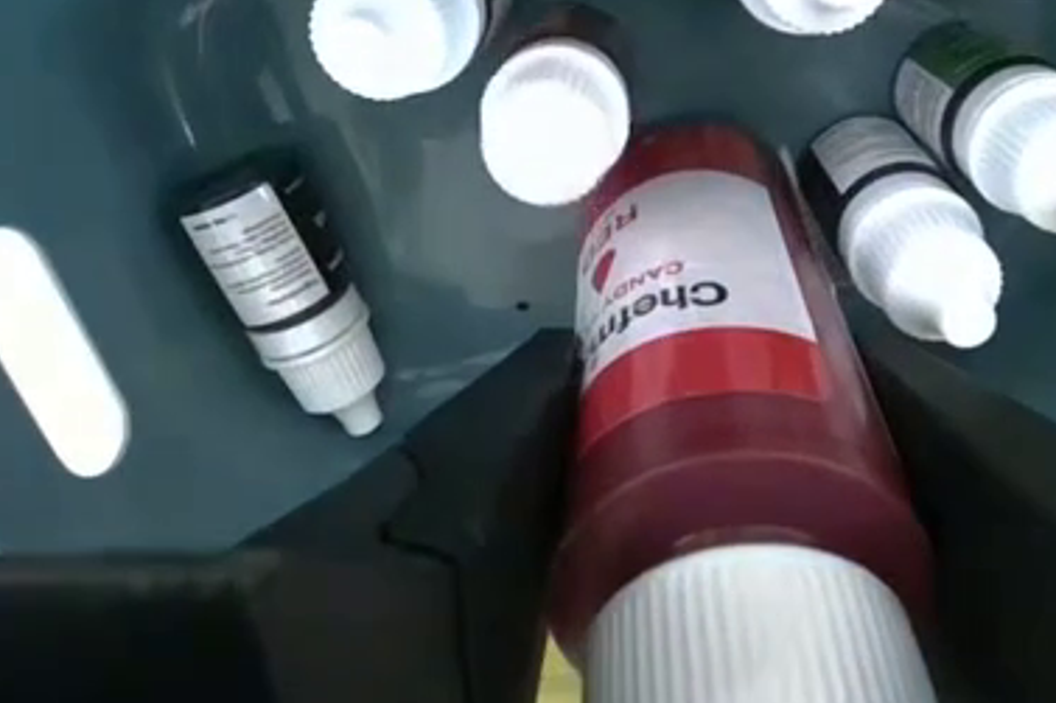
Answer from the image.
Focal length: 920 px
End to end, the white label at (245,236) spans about 2cm.
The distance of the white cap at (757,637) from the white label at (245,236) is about 10cm.
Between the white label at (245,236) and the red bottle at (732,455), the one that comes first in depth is the red bottle.
